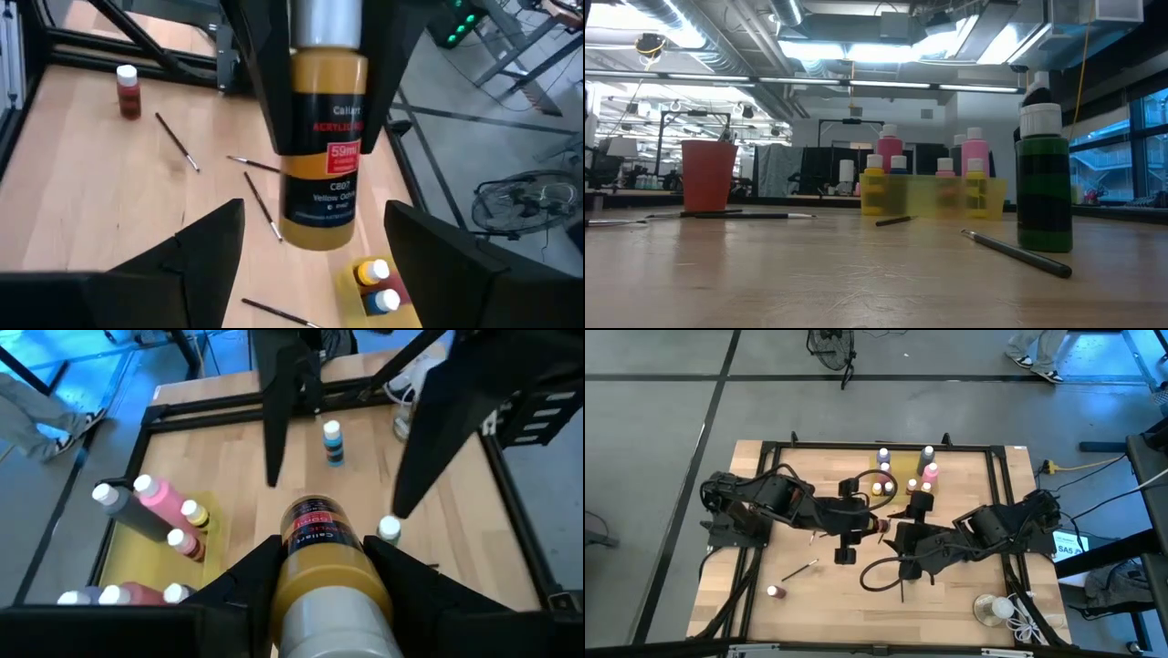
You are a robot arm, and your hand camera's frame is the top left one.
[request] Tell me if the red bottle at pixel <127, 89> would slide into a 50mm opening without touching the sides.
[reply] Yes
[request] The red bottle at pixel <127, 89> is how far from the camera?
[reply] 45.8cm
